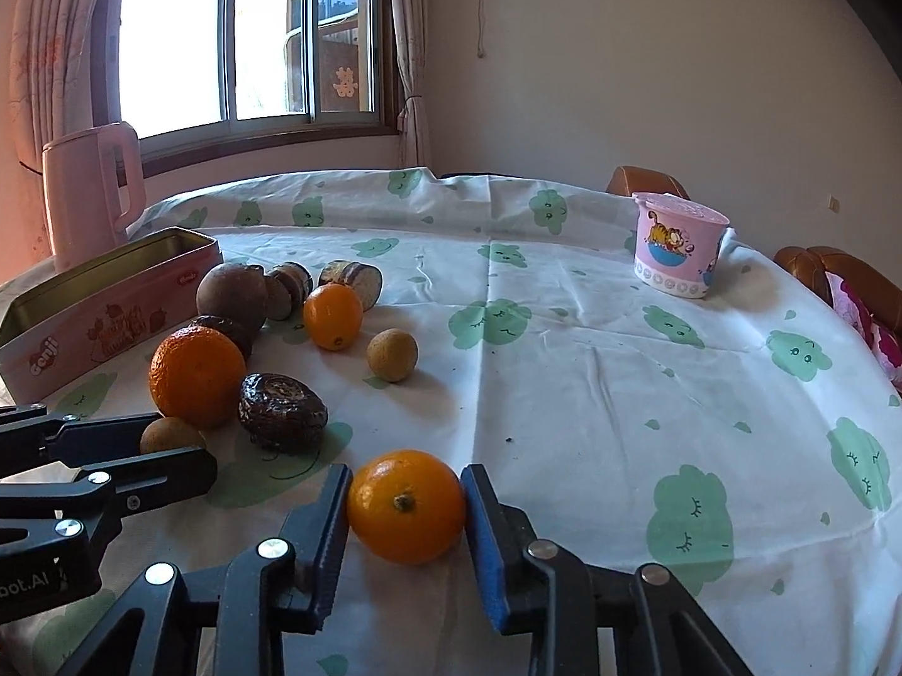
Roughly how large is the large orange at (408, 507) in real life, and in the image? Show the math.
Real span ≈ 3.2 cm
Endpoints: (347, 507), (465, 507)
Span in pixels = 465 - 347 = 118 px
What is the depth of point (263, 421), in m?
0.137
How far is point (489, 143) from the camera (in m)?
2.145
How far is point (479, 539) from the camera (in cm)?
8.7
